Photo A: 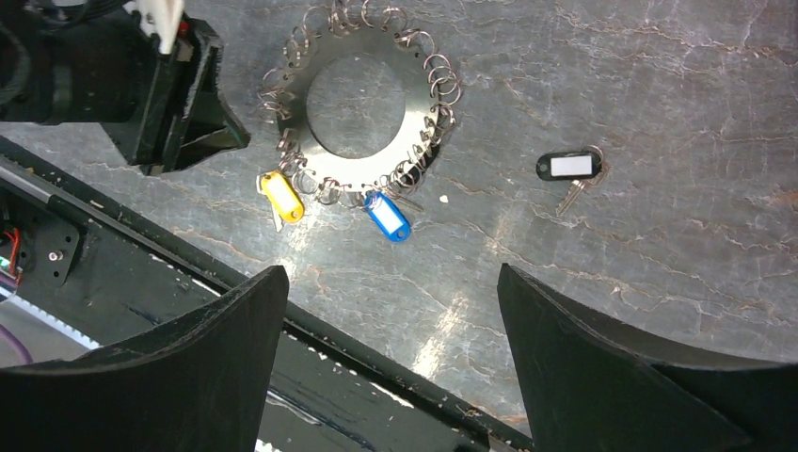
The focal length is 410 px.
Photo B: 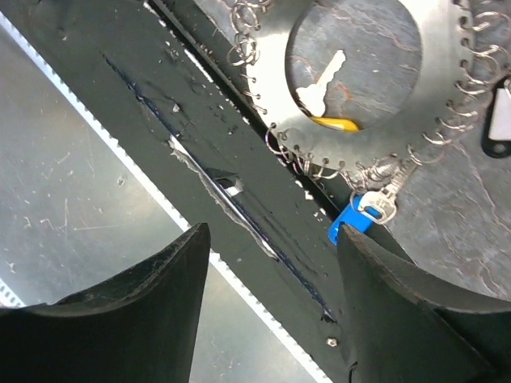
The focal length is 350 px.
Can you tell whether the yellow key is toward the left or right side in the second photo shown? Right.
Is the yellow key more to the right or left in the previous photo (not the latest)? Left.
